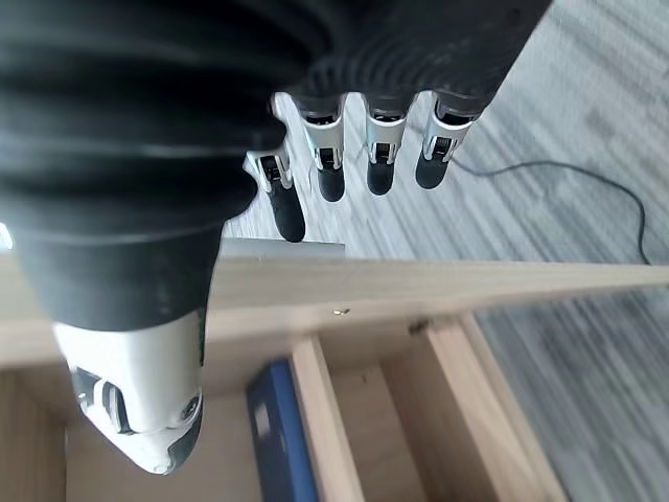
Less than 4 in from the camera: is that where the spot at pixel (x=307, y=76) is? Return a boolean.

True

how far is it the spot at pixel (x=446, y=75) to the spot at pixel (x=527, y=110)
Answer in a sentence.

It's about 31.6 in.

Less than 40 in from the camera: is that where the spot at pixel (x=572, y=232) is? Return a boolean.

True

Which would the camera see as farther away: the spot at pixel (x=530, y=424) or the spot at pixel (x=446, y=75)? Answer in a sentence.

The spot at pixel (x=530, y=424) is more distant.

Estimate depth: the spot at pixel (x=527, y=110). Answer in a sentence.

The spot at pixel (x=527, y=110) sits about 27.3 in away.

